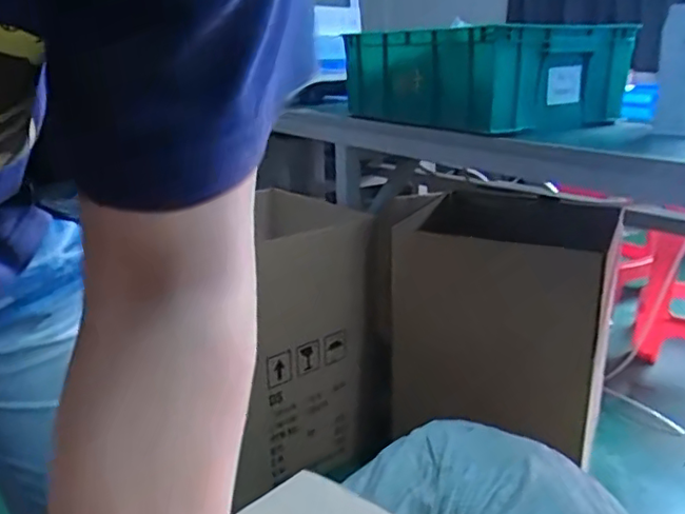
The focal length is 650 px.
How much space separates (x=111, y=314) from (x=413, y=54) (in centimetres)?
110.9

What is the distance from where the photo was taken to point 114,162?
0.273 m

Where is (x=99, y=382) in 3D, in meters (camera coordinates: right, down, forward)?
(-0.100, 0.052, 0.265)

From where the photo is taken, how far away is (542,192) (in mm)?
1350

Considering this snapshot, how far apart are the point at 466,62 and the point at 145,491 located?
3.301 feet

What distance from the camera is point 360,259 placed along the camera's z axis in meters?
1.443

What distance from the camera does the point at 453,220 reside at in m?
1.683

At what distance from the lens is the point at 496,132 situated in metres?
1.094

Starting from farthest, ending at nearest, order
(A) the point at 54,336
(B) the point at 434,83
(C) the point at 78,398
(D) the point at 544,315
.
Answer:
(D) the point at 544,315 > (B) the point at 434,83 > (A) the point at 54,336 > (C) the point at 78,398

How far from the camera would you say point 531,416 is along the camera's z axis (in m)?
1.353

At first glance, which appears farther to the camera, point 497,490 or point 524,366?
point 524,366

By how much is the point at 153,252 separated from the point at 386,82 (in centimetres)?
116.2

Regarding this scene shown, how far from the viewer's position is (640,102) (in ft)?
6.156

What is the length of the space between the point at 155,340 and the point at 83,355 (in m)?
0.037

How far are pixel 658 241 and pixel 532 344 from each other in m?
1.523

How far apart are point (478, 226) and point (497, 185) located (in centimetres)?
12.0

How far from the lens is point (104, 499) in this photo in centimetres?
24.6

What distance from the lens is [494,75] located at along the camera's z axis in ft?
3.513

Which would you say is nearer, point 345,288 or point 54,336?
point 54,336

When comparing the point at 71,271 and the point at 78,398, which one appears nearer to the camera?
the point at 78,398

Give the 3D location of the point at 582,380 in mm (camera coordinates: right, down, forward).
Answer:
(468, 242, 1262)

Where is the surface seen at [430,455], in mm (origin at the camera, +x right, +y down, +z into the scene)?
(123, 277, 902)

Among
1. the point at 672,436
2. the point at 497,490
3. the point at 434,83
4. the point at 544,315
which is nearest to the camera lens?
the point at 497,490
